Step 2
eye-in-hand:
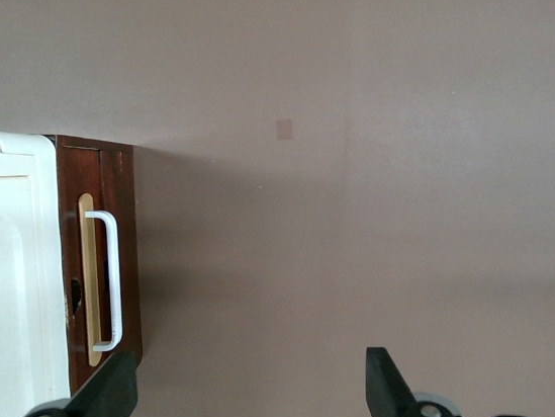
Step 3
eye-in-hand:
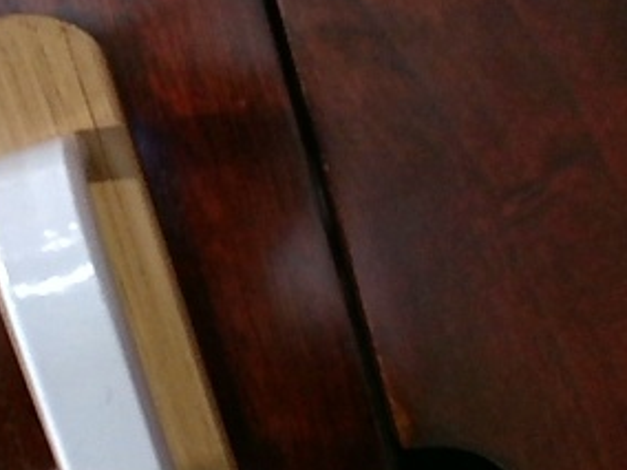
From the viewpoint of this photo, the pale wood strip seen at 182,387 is 0.14 m away.
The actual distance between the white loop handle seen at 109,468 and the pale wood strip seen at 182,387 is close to 0.03 m.
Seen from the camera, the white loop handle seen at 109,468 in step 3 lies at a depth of 0.11 m.
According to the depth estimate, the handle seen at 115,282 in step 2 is 0.46 m from the camera.
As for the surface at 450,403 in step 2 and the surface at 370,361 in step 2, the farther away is the surface at 450,403 in step 2.
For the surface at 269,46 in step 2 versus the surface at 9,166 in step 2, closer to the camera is the surface at 9,166 in step 2.
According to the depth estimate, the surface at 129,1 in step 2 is 0.58 m from the camera.
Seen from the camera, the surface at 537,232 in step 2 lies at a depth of 0.61 m.
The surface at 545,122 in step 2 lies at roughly 0.59 m from the camera.
